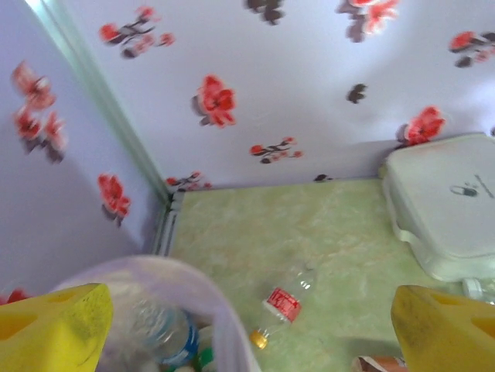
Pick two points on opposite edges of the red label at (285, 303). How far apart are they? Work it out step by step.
Real size ≈ 5.6 cm
Edges: (271, 292), (298, 314)
Size in pixels = sqrt((298 - 271)^2 + (314 - 292)^2) = 35 px
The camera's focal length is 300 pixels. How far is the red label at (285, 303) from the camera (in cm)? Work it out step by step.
Distance from the camera = focal length * real size / size in pixels = 300 * 5.6 / 35 = 48.0 cm
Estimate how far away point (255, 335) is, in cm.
49.8
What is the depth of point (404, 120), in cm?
60.2
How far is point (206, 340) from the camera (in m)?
0.440
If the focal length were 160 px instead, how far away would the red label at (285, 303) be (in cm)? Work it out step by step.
Distance from the camera = focal length * real size / size in pixels = 160 * 5.6 / 35 = 25.6 cm
